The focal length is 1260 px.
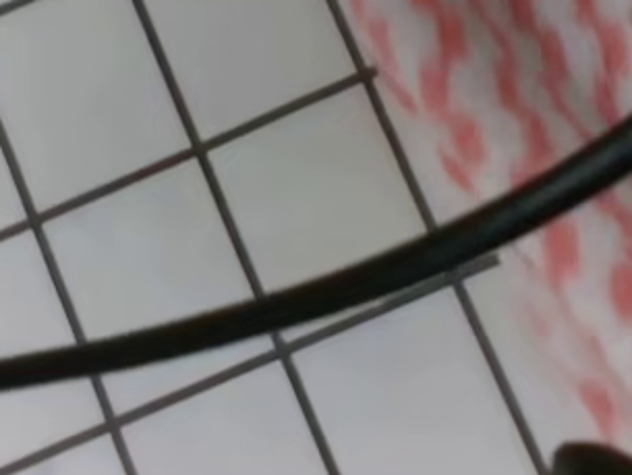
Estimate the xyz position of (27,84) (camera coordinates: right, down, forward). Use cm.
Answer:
(-6.7, -3.6, 29.0)

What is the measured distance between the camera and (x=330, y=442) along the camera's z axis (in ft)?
0.923

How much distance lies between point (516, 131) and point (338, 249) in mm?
47

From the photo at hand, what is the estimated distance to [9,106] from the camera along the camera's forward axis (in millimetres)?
291

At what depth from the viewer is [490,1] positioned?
278mm

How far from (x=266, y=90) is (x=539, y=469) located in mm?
103

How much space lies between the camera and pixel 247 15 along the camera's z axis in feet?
0.935

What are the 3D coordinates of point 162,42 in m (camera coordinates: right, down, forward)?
(-0.035, -0.045, 0.287)

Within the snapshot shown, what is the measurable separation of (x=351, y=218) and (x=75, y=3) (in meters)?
0.082

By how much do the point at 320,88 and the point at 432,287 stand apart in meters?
0.051

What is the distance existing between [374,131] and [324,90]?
0.048 ft

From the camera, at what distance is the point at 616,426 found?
0.274 m

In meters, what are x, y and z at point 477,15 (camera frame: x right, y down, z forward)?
(0.035, -0.049, 0.277)

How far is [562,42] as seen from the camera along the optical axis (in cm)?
27.7

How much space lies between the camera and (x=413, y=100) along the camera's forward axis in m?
0.279

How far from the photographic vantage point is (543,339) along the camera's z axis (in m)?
0.276

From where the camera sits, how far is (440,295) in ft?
0.916

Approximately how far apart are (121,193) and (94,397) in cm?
4.7
